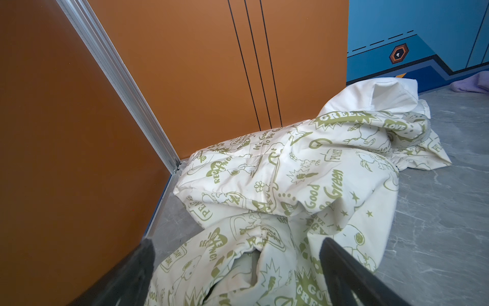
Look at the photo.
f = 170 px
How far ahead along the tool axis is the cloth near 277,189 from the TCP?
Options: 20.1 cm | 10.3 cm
10.3 cm

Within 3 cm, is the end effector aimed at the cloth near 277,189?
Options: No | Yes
No

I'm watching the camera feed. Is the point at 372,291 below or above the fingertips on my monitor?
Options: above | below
below

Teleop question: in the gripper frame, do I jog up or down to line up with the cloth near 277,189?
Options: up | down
down

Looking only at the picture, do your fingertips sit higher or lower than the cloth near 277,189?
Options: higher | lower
lower

